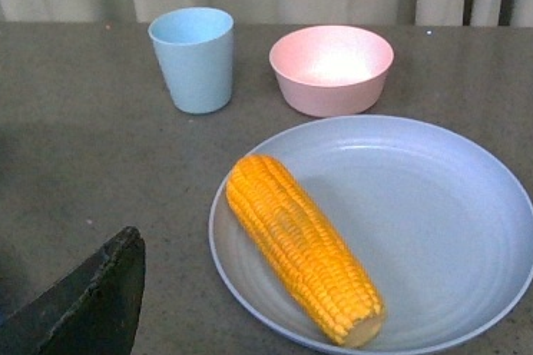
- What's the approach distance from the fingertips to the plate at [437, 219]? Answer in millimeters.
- 252 mm.
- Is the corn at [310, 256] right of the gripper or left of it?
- Left.
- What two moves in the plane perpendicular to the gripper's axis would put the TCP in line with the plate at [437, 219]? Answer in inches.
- Right 2.8 in, down 8.4 in.
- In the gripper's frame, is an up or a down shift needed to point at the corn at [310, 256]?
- Down.
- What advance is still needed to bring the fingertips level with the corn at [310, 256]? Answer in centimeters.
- 17.5 cm.
